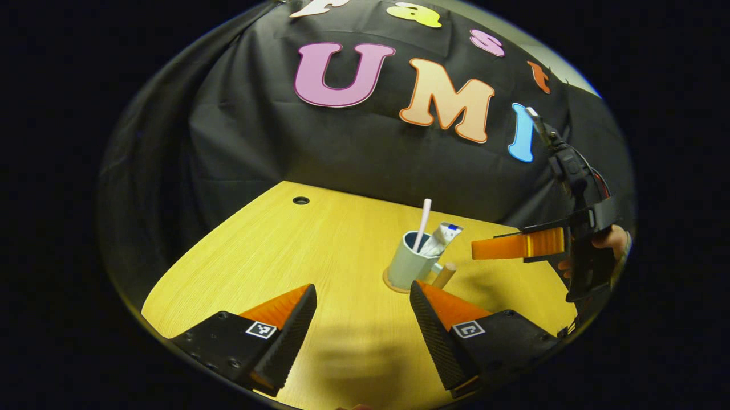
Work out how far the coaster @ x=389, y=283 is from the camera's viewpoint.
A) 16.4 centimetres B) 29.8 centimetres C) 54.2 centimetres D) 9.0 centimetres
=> B)
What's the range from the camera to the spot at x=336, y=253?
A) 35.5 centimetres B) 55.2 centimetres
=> A)
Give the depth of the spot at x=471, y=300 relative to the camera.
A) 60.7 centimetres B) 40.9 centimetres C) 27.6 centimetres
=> C)
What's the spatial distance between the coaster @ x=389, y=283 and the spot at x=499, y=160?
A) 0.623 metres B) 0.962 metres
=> A)
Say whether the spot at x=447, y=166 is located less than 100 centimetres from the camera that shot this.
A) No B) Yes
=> B)
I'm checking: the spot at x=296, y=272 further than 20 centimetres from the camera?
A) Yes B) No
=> A)
